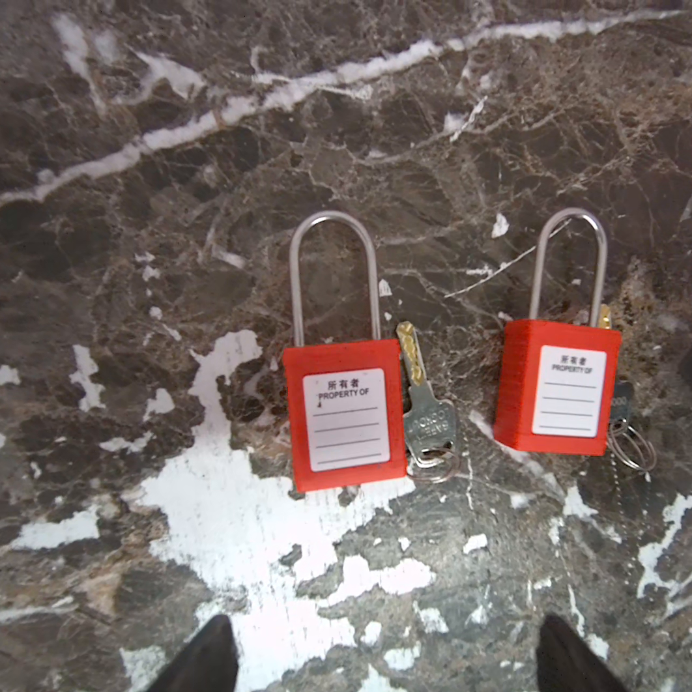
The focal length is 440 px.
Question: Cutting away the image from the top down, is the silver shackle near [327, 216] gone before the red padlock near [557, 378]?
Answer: yes

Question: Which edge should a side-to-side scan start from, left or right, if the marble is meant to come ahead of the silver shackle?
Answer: left

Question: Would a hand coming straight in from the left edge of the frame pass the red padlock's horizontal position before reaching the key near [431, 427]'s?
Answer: no

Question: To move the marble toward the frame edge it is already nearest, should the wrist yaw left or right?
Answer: right

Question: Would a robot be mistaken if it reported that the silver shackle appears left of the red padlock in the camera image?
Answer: no

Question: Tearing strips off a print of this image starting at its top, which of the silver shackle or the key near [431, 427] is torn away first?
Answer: the silver shackle

